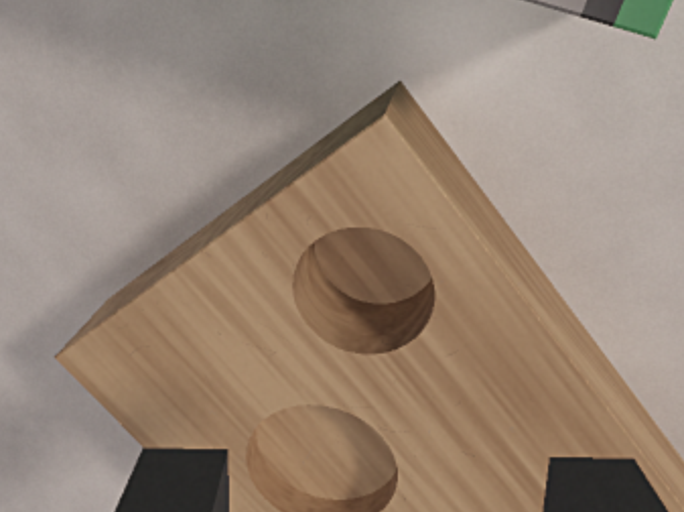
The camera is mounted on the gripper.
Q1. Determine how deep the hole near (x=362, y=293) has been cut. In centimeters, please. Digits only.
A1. 3.0

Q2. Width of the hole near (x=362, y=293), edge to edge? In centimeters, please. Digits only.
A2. 3.9

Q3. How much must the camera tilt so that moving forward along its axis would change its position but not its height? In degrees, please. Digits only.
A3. 63

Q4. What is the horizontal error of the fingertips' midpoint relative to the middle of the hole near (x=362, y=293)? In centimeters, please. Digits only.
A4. 2.1

